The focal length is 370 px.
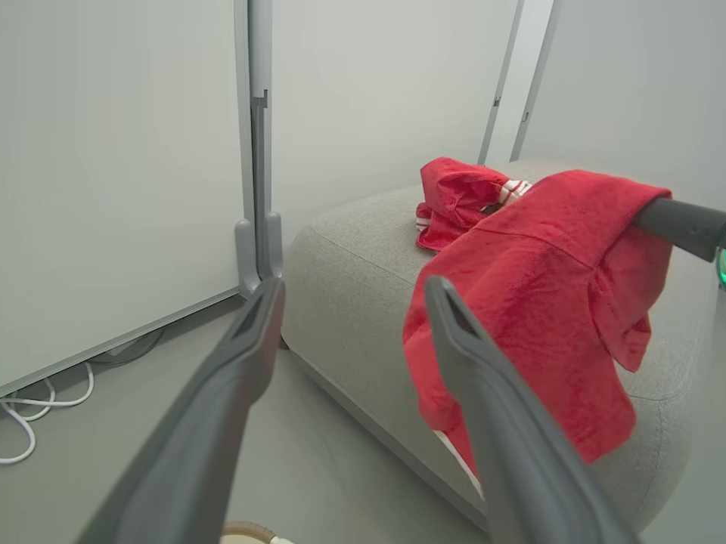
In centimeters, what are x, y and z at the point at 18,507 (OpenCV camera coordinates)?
(-48.6, 33.4, 50.1)

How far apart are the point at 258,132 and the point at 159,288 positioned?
368 mm

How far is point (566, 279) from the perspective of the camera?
20.8cm

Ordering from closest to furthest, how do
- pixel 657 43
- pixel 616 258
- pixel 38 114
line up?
pixel 616 258
pixel 38 114
pixel 657 43

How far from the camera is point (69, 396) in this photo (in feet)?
2.178

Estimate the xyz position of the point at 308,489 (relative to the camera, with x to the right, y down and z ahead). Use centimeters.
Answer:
(-8.2, 33.4, 57.0)

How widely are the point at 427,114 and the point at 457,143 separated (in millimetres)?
259

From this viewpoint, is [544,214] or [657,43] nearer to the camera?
[544,214]

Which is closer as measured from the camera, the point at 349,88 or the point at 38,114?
the point at 38,114

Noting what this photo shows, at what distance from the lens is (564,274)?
20.8 centimetres

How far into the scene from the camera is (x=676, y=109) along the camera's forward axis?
1.058 m

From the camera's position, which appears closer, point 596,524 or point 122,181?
point 596,524

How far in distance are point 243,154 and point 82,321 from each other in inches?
16.62

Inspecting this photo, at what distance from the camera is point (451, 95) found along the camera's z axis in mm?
1197

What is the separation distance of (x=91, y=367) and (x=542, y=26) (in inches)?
64.61

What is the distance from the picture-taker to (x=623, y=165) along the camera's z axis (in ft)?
3.978

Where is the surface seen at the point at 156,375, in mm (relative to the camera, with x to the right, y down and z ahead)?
(-406, 205, 729)

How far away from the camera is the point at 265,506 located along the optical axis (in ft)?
1.781

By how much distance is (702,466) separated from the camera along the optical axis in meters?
0.640

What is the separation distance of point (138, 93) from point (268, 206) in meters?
0.343

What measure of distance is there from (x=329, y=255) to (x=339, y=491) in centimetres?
36.3

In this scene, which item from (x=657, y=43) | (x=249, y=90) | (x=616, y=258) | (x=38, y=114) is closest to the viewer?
(x=616, y=258)

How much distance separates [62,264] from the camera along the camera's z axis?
0.576 m
